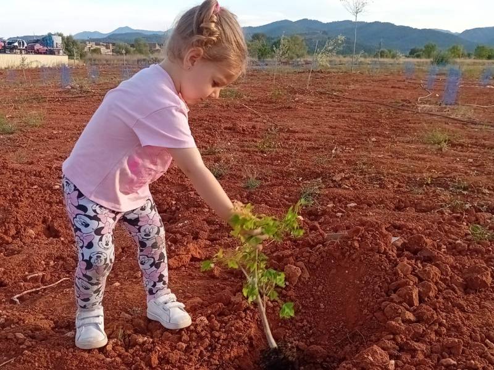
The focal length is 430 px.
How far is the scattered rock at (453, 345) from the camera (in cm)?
177.9
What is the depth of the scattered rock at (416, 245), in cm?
251.0
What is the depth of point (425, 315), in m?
1.956
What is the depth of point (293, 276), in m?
2.332
